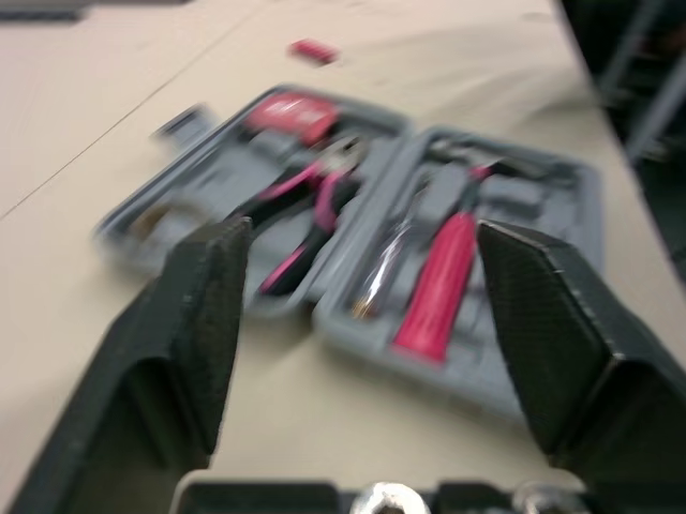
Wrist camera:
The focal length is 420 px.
point (323, 323) depth (inches) = 7.2
straight-line distance point (339, 63) to point (63, 460) (inches) = 17.1
nearer of point (194, 185) and point (583, 275) = point (583, 275)
point (295, 129) depth (from camera) (inches) = 11.3
estimated depth of point (139, 207) (inches) = 9.5
farther object (point (339, 63) | point (63, 460)) = point (339, 63)
